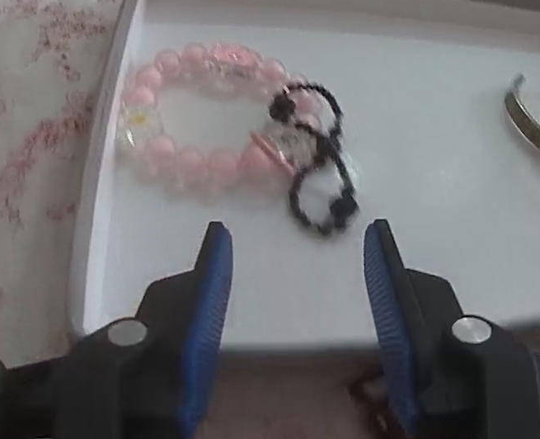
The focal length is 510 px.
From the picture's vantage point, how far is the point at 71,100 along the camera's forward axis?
0.211 m

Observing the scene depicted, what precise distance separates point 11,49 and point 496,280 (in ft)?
0.820

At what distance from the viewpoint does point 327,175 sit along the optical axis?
206 mm

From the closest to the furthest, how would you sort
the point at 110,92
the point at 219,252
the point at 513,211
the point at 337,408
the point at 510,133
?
the point at 219,252, the point at 337,408, the point at 110,92, the point at 513,211, the point at 510,133

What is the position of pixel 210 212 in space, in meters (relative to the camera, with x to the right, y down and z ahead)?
(-0.022, -0.002, 0.188)

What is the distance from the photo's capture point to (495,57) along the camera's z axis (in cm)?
26.9

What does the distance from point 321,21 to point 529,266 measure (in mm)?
168

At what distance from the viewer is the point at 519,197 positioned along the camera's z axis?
21.1cm

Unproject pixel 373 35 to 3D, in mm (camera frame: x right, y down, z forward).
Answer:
(57, -100, 262)

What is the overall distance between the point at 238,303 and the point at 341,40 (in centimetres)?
15.8

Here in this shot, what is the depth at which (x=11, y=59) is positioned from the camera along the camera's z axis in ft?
0.724

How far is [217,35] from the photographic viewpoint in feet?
0.804

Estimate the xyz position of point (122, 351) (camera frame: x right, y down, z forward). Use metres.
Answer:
(-0.024, 0.022, 0.079)

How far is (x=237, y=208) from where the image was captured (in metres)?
0.191

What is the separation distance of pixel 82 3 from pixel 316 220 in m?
0.181

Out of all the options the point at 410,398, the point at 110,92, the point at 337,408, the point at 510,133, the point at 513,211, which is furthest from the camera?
the point at 510,133

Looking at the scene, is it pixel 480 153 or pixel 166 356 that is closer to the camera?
pixel 166 356

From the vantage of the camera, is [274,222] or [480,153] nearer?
[274,222]

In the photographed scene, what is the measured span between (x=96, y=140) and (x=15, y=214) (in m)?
0.045

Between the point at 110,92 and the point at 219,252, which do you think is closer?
the point at 219,252

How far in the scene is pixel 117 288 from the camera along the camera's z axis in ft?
0.543

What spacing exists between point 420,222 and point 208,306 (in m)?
0.126

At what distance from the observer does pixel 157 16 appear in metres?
0.246
